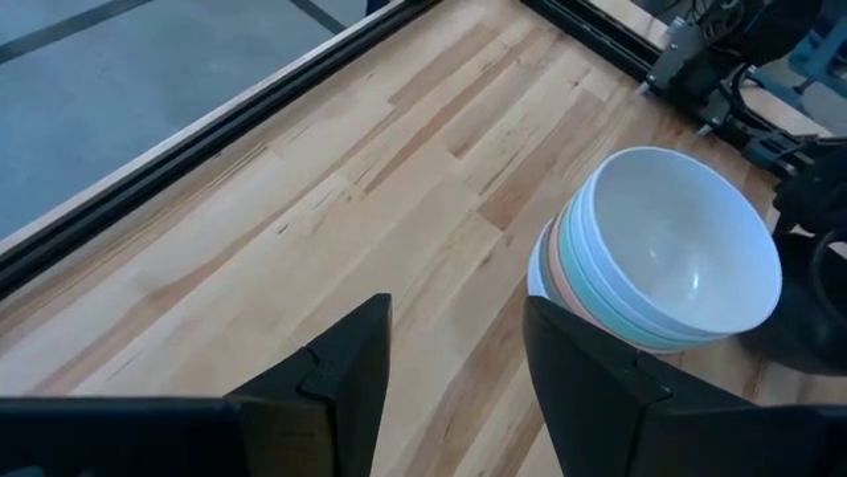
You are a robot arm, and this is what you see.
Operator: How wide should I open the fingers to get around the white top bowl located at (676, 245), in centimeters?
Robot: 14.9
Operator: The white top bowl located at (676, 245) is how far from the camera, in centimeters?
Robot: 35.1
